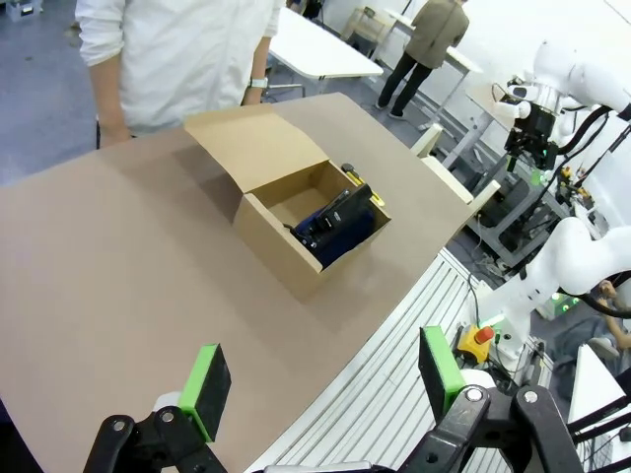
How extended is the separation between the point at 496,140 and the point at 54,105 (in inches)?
175.70

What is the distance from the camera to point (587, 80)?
53.6 cm

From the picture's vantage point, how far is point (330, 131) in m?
0.971

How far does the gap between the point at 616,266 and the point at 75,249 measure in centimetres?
106.7

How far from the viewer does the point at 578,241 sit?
2.248ft

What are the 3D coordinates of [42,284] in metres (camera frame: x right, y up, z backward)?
(-0.398, -0.062, -0.412)

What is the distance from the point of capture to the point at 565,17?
8.480 feet

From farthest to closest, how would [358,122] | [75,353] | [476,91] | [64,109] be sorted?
[476,91]
[64,109]
[358,122]
[75,353]

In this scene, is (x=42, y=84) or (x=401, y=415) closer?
(x=401, y=415)

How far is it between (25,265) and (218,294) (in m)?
0.317

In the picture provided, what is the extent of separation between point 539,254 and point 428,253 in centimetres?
32.4

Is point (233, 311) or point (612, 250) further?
point (612, 250)

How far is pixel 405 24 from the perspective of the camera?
307.4 cm

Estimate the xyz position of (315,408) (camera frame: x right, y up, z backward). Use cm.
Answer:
(-0.1, -31.3, -62.3)

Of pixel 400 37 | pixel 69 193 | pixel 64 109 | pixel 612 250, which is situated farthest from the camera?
pixel 400 37

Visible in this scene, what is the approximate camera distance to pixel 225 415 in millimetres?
434

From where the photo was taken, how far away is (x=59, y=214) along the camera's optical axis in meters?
0.486

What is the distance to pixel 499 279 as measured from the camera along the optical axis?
2.514 m

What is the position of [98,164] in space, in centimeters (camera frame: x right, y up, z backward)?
(-40.9, 14.6, -57.6)

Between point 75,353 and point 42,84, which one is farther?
point 42,84

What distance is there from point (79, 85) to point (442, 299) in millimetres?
2536

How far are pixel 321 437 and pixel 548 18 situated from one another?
169.31 inches

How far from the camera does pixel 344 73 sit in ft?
4.316
